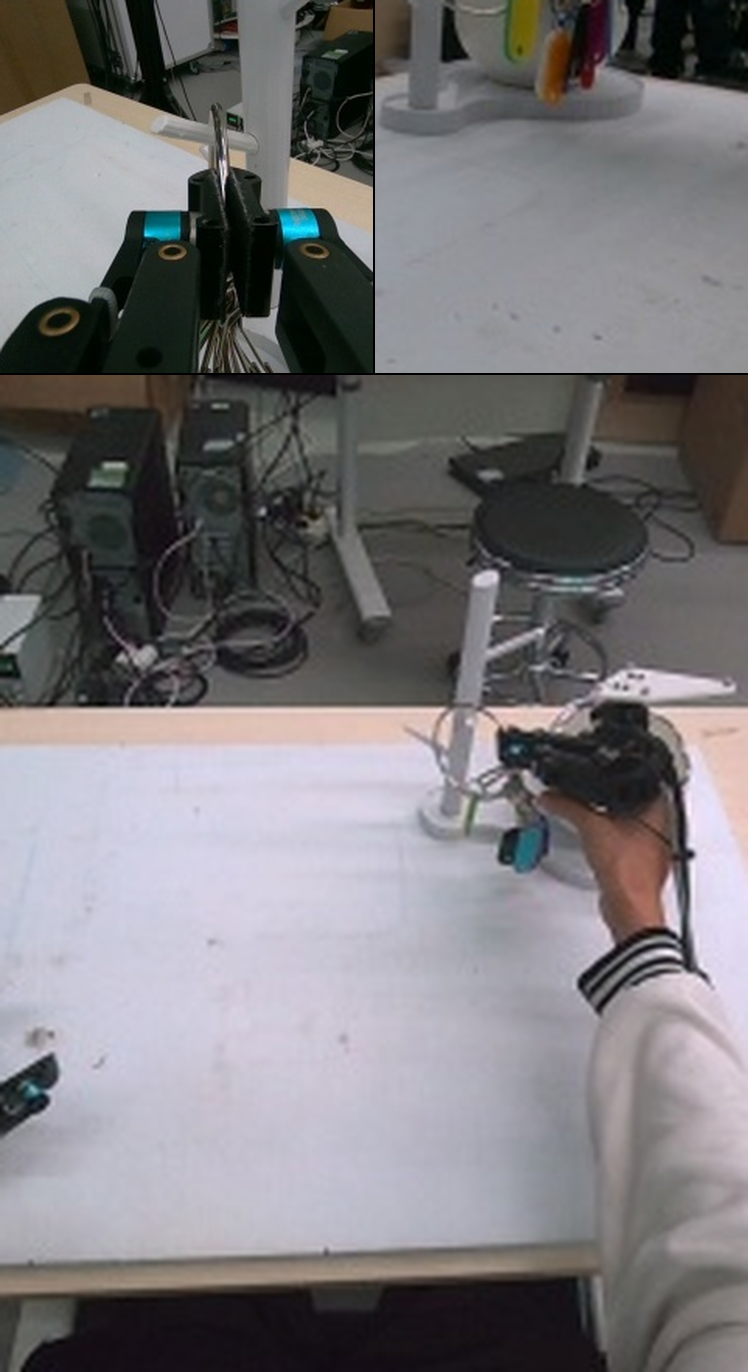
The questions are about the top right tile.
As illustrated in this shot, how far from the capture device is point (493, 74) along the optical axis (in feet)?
1.920

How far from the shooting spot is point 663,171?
459mm

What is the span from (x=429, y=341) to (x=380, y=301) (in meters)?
0.033

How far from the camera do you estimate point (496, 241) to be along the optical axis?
1.086 feet

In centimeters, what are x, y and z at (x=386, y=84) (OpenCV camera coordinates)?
(-14.9, -8.8, 61.1)

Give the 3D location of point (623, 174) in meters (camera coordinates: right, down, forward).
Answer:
(0.033, -0.006, 0.446)

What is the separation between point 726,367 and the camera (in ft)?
0.840

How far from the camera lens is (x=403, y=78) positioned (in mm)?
650

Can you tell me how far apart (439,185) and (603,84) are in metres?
0.243

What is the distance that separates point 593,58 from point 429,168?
0.410ft

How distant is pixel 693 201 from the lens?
41.3cm

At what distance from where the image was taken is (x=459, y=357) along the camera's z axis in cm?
23.7

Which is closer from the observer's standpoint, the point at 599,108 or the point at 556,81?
the point at 556,81

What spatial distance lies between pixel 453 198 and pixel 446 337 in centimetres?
13.8

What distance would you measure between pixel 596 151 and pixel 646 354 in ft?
0.793

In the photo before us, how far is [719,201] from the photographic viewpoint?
1.369 feet

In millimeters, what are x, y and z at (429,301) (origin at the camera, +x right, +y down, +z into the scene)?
(-50, 44, 271)

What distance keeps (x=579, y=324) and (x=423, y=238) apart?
9.3cm

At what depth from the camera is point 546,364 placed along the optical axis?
0.242m
